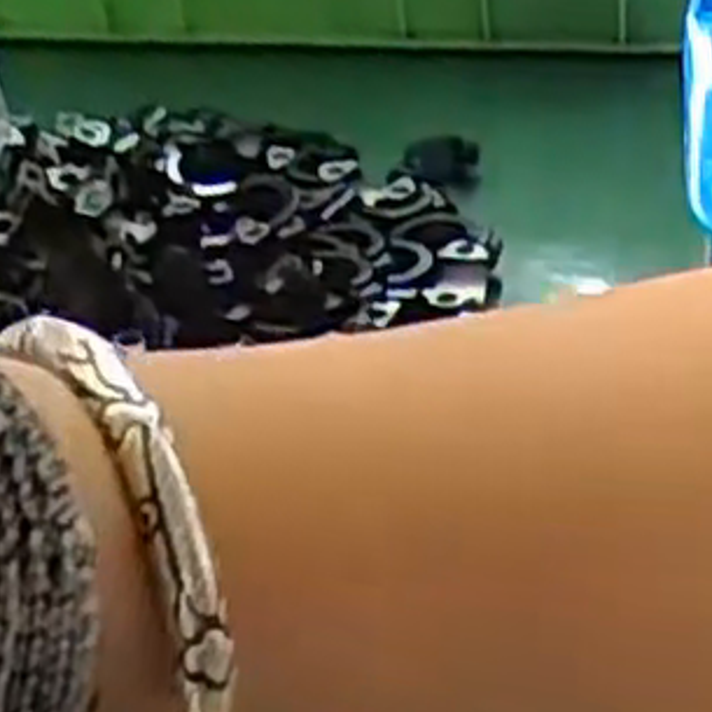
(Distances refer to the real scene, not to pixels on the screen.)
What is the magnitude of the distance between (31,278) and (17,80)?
23.6 centimetres

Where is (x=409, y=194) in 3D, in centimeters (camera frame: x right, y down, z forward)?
(2.0, -5.8, 58.5)

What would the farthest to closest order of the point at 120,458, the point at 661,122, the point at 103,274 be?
the point at 661,122, the point at 103,274, the point at 120,458

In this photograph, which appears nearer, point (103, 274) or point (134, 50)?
point (103, 274)

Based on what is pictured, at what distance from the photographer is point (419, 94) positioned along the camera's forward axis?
2.384 feet

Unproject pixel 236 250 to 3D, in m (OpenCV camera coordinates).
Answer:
(-0.039, -0.035, 0.540)

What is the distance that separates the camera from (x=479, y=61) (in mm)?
725

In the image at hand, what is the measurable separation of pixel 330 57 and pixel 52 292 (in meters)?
0.25

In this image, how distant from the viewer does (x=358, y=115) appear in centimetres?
73.1

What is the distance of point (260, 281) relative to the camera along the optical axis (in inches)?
20.98

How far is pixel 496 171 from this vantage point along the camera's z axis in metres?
0.72

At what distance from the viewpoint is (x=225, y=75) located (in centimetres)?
73.6

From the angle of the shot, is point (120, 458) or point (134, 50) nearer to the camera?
point (120, 458)

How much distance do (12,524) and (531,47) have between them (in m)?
0.61

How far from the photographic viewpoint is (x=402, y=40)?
72.7 cm

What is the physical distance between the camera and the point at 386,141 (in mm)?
723

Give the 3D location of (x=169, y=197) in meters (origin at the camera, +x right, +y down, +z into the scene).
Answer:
(-0.062, -0.053, 0.553)

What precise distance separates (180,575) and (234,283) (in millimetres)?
393

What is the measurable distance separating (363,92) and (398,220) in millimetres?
172

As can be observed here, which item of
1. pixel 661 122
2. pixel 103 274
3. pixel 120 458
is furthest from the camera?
pixel 661 122

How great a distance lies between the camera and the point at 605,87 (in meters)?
0.72
